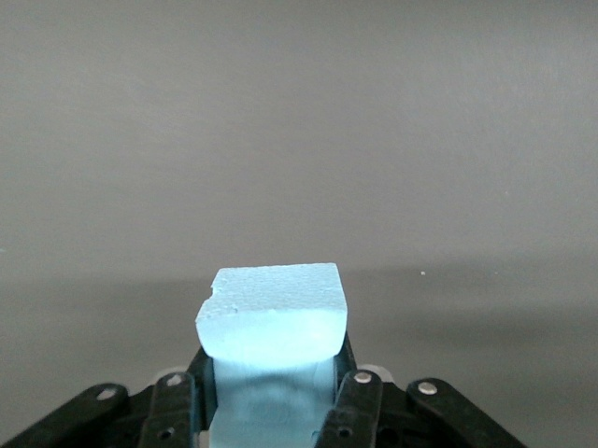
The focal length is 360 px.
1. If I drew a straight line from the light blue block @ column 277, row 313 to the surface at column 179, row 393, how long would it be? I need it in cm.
3.9 cm
